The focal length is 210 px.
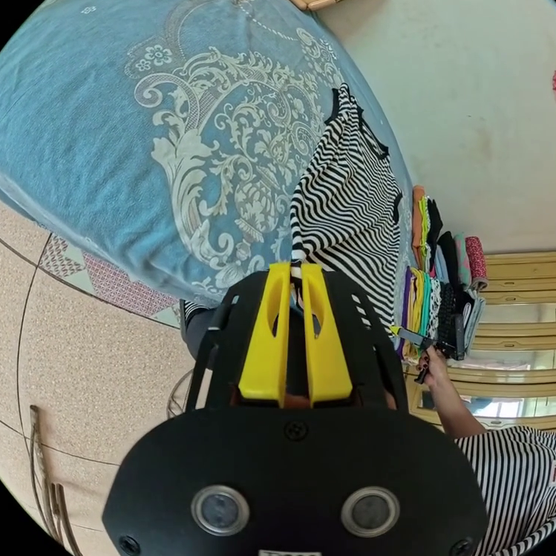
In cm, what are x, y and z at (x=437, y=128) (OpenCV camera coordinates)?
(76.6, -73.6, 66.1)

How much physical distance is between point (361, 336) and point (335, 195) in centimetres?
37.1

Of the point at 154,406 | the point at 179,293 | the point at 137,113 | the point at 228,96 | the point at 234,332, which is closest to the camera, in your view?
the point at 234,332

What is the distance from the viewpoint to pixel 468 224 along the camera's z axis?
1.126 meters

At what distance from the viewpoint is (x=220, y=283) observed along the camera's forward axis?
0.243m

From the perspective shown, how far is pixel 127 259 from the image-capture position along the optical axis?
0.193m

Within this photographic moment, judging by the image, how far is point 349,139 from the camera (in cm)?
43.4

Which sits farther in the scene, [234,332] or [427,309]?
[427,309]

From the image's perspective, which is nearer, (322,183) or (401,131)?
(322,183)

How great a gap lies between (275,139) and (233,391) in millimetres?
327

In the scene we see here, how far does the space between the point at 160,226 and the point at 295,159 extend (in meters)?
0.241

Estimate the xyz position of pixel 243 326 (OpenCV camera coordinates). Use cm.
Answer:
(-1.4, 2.0, 8.4)

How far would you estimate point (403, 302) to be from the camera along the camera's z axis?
30.14 inches

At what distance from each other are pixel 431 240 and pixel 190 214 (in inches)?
45.05

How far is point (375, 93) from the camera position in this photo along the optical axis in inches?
25.19

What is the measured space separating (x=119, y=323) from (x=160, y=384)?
0.268 metres

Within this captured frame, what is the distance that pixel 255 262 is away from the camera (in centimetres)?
24.9

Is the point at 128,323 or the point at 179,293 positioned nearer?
the point at 179,293

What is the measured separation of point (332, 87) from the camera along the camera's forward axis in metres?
0.416

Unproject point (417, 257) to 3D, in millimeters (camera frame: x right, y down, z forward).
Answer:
(734, -103, 944)

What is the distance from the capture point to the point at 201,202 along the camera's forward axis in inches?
7.85

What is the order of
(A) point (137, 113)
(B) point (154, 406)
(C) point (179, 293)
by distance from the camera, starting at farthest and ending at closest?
(B) point (154, 406) → (C) point (179, 293) → (A) point (137, 113)

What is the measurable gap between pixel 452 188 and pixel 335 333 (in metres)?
1.476
